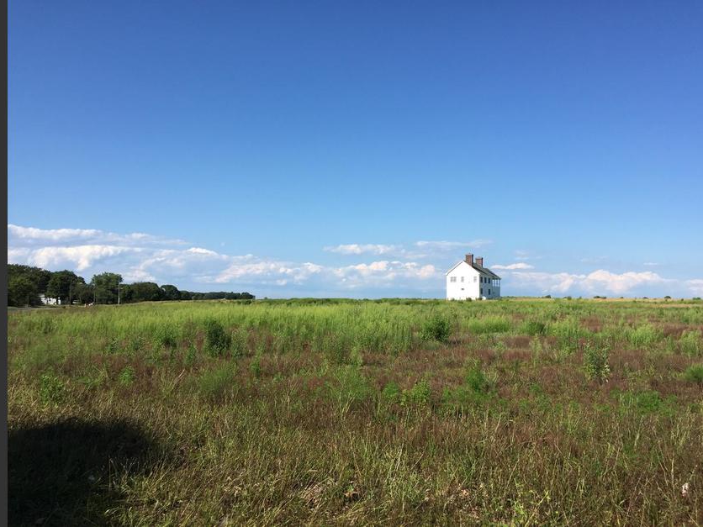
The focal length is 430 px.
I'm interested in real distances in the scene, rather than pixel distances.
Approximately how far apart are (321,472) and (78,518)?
2.29 m

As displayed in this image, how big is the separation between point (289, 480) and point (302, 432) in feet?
4.33

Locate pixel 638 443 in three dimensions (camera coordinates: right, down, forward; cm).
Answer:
(373, 234, 554)

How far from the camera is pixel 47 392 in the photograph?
739 centimetres

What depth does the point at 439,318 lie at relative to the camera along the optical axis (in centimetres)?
1636

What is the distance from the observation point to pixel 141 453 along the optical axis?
530cm

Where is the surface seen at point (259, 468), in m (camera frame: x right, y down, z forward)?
(-1.00, 2.23, 4.70)

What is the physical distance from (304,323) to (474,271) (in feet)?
183

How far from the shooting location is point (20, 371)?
33.2 feet

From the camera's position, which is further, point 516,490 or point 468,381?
point 468,381

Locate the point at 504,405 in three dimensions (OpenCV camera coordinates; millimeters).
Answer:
(2702, 2506, 7544)

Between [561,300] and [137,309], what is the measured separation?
186 feet

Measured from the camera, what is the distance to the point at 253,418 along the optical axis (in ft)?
21.1

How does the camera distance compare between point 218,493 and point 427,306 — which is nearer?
point 218,493

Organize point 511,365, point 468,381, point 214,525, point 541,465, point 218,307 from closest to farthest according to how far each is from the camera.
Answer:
1. point 214,525
2. point 541,465
3. point 468,381
4. point 511,365
5. point 218,307

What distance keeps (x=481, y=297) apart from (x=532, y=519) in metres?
68.6

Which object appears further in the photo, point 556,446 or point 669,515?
point 556,446

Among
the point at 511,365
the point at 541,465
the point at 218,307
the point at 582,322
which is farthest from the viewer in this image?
the point at 218,307

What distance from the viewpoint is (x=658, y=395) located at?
8.31 meters

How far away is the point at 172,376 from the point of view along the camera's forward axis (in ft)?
32.3

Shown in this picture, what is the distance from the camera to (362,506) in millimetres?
4102

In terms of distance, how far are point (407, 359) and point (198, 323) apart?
458 inches

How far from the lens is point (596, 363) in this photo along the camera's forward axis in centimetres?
977
